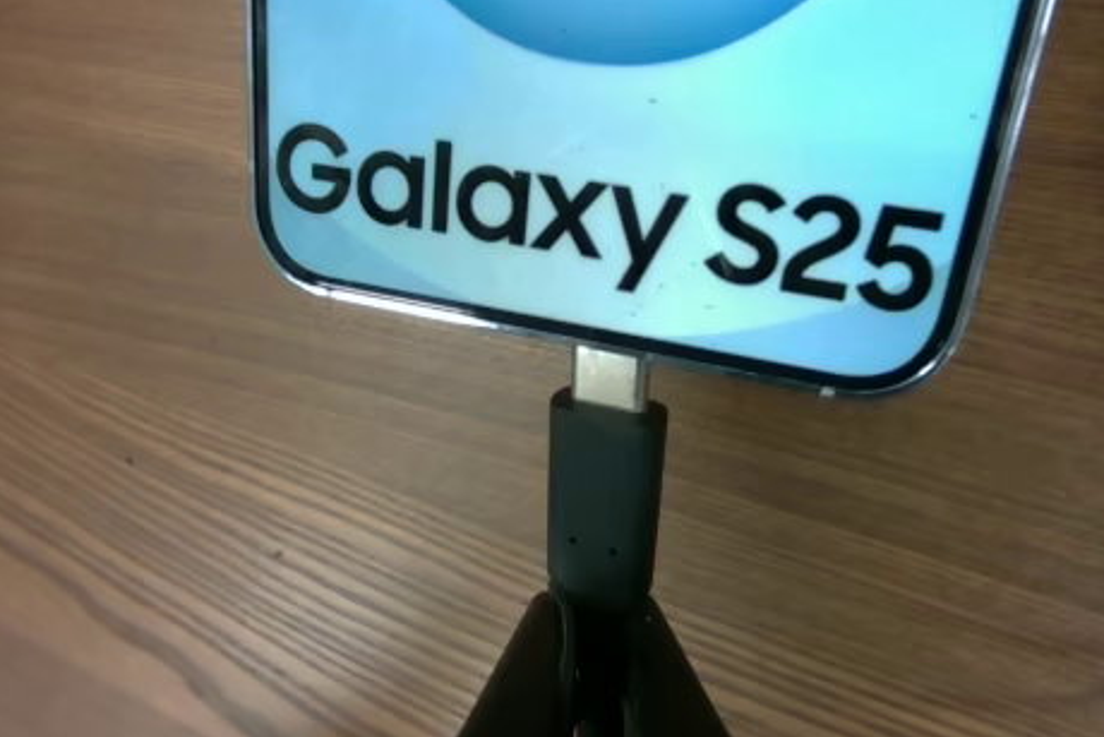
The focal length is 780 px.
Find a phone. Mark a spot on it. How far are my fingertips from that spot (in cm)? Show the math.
Where the fingertips would meet: at (595, 629), depth ≈ 9.5 cm
Phone: at (630, 133), depth ≈ 6.7 cm
Forward = object depth − fingertip depth = 6.7 − 9.5 = -2.8 cm
Right of the fingertips ≈ 0.3 cm
Down from the fingertips ≈ -5.3 cm
Straight-line distance = √(forward² + right² + down²) = √((-2.8)² + 0.3² + (-5.3)²) = 6.0 cm
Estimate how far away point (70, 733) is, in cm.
40.6
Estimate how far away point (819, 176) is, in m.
0.064
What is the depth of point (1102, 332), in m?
0.243
